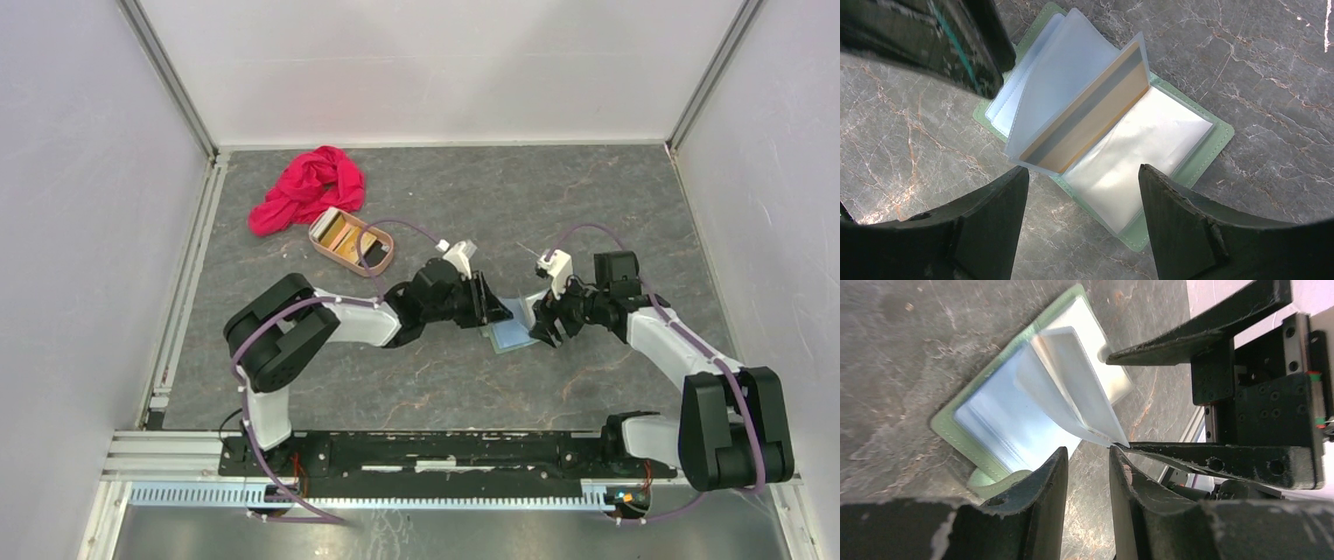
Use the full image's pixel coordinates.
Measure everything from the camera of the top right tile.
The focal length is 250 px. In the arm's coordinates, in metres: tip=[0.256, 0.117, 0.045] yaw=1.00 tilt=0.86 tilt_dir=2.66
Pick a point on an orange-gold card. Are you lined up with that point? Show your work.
Orange-gold card: pixel (1090, 122)
Where the gripper would land if it went straight down: (1087, 164)
Error right in the picture: about 0.005 m
Error up in the picture: about 0.027 m
Picture right, in the arm's axes = (cos(yaw), sin(yaw)) = (cos(1.00), sin(1.00)) = (0.540, 0.841)
Picture up, in the arm's axes = (-sin(yaw), cos(yaw)) = (-0.841, 0.540)
Move = error right * picture right + error up * picture up = 0.005 * (0.540, 0.841) + 0.027 * (-0.841, 0.540) = (-0.020, 0.019) m
New position = tip + move = (0.256, 0.117) + (-0.020, 0.019) = (0.236, 0.136) m
Length of the move = sqrt((-0.020)^2 + 0.019^2) = 0.028 m
Lined up (within 0.02 m)? 0.028 >= 0.02, so no
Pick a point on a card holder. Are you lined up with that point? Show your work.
Card holder: pixel (1143, 146)
Where the gripper would land if it went straight down: (1087, 164)
Error right in the picture: about 0.037 m
Error up in the picture: about 0.012 m
Picture right, in the arm's axes = (cos(yaw), sin(yaw)) = (cos(1.00), sin(1.00)) = (0.540, 0.841)
Picture up, in the arm's axes = (-sin(yaw), cos(yaw)) = (-0.841, 0.540)
Move = error right * picture right + error up * picture up = 0.037 * (0.540, 0.841) + 0.012 * (-0.841, 0.540) = (0.010, 0.038) m
New position = tip + move = (0.256, 0.117) + (0.010, 0.038) = (0.266, 0.155) m
Length of the move = sqrt(0.010^2 + 0.038^2) = 0.039 m
Lined up (within 0.02 m)? 0.039 >= 0.02, so no
